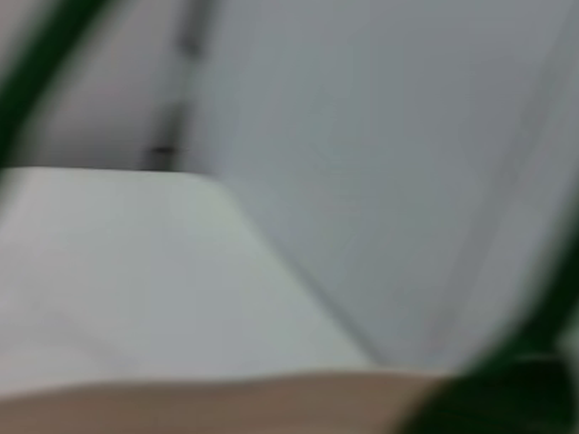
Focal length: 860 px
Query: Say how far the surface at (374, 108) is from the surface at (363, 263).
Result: 4.7 inches.
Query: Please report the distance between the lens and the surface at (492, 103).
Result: 22.6 inches.
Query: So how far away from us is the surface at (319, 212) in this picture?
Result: 28.3 inches.
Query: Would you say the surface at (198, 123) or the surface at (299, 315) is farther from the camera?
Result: The surface at (198, 123).
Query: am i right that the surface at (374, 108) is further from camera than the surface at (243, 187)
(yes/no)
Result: No.
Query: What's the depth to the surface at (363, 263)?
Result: 26.5 inches.
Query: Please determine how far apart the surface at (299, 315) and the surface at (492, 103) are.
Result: 8.7 inches.
